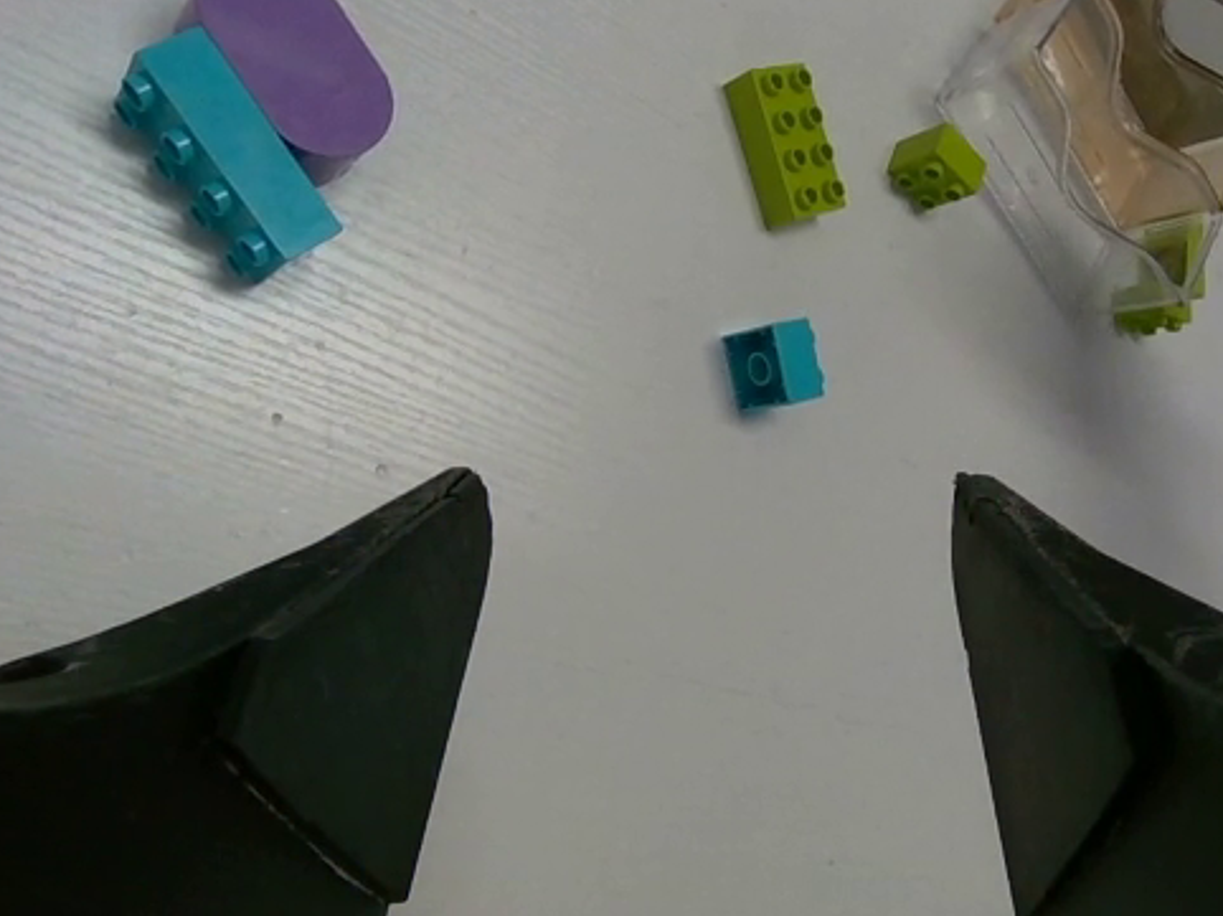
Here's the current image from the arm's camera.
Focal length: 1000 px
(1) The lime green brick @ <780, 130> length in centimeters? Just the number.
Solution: 6.3
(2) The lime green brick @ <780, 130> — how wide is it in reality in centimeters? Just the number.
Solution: 3.6
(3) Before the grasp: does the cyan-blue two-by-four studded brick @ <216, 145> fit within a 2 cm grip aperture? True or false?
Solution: false
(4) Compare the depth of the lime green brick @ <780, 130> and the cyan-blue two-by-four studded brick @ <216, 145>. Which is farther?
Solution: lime green brick
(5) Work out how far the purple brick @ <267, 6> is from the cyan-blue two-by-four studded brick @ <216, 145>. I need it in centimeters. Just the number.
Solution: 4.4
